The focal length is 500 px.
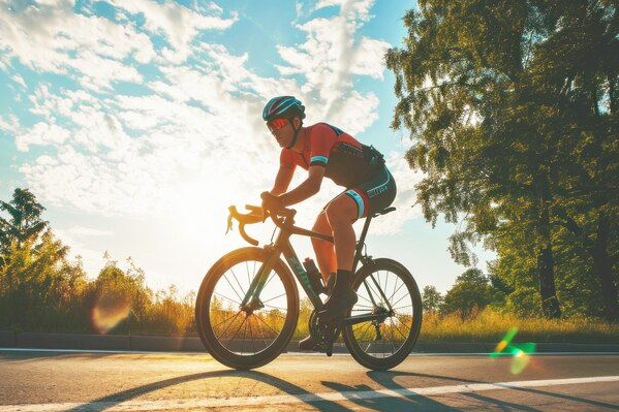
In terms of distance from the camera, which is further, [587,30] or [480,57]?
[480,57]

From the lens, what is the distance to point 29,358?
445cm

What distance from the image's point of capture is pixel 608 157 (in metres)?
16.4

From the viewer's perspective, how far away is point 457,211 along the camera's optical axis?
21389mm

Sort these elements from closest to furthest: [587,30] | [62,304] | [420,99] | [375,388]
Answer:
[375,388] < [62,304] < [587,30] < [420,99]

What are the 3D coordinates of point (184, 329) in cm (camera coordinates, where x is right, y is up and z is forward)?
(-216, -214, 862)

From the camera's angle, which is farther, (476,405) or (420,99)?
(420,99)

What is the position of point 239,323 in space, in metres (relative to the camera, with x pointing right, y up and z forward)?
(-0.56, -0.94, 3.99)

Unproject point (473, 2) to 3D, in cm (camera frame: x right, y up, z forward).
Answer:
(576, 714, 1762)

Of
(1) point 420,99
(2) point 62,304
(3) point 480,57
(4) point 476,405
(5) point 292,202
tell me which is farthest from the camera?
(1) point 420,99

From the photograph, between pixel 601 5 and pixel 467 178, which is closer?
pixel 601 5

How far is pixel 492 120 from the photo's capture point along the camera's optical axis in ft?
63.3

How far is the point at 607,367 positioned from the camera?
5.17 meters

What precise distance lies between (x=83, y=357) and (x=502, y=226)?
2261cm

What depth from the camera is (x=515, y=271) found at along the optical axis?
4245 cm

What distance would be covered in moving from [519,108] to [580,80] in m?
1.96

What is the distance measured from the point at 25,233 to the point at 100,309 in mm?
45007

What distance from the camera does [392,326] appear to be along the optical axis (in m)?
4.64

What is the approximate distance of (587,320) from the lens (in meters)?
16.5

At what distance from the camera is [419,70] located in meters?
21.7

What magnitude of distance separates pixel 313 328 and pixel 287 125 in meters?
1.68

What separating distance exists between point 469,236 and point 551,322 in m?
8.64

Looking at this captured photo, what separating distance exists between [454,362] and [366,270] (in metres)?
1.69
